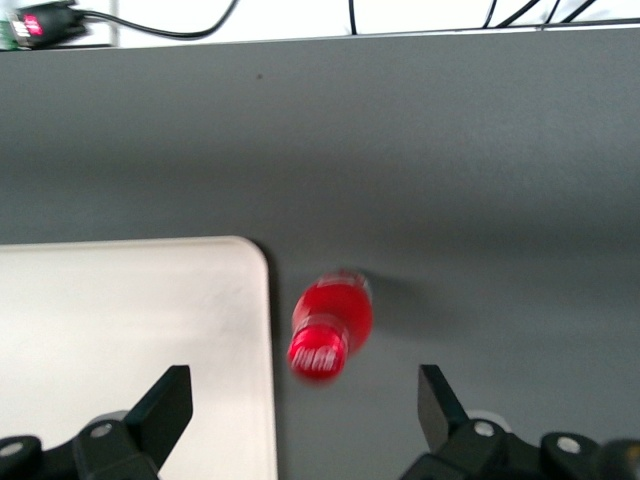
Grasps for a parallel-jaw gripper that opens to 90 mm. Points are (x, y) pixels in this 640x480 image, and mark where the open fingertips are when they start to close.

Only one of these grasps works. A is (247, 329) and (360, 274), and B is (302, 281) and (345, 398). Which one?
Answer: B

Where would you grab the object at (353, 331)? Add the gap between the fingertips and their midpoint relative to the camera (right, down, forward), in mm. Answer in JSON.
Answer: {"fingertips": [[271, 309], [378, 355]], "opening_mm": 76, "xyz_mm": [0, 60, 252]}

